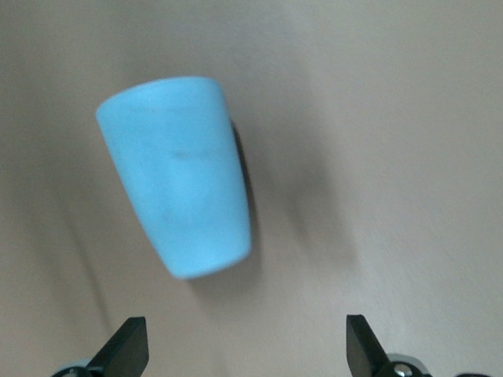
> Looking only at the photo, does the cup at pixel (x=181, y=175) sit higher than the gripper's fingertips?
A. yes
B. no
A
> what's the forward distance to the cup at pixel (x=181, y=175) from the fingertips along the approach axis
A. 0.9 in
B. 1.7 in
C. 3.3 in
A
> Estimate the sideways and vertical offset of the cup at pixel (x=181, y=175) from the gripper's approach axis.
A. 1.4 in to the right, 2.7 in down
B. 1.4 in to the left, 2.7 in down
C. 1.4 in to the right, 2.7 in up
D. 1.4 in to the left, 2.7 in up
D
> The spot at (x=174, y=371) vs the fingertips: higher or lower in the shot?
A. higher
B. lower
B
